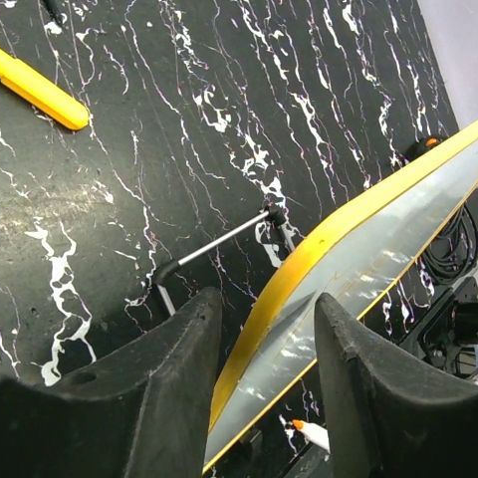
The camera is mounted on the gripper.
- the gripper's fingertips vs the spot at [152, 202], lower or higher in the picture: lower
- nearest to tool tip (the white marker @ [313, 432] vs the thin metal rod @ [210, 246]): thin metal rod
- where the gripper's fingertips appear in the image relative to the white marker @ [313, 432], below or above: above
